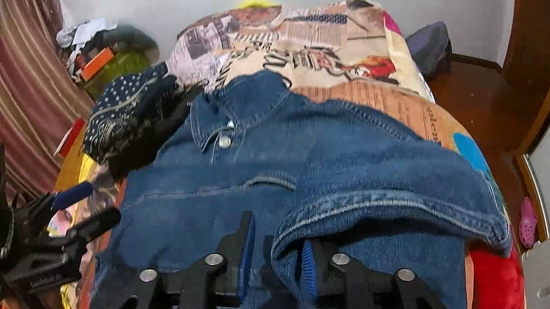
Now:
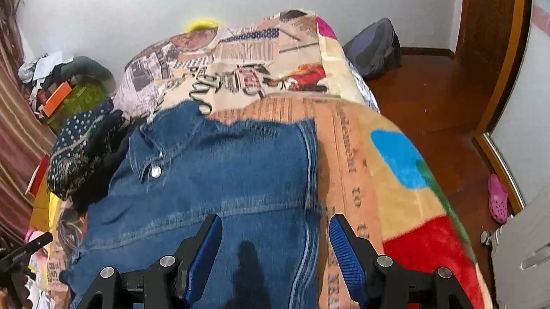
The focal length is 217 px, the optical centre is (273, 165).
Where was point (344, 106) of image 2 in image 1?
[427, 104]
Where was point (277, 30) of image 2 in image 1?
[345, 17]
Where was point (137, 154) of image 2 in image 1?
[200, 120]
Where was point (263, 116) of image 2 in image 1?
[356, 99]
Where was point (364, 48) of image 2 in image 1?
[419, 49]
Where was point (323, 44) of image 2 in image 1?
[390, 39]
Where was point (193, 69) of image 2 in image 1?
[256, 43]
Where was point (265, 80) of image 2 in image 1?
[337, 64]
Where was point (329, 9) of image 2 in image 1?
[390, 6]
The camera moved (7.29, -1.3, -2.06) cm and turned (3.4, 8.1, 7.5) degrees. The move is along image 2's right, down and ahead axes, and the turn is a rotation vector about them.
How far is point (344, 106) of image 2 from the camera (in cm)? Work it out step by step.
Same point in image 1: (427, 104)
Lens distortion: too large to triangulate
Depth ≈ 31.3 cm
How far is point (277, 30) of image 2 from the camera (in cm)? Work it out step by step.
Same point in image 1: (345, 17)
Lens distortion: too large to triangulate
Depth ≈ 60.6 cm
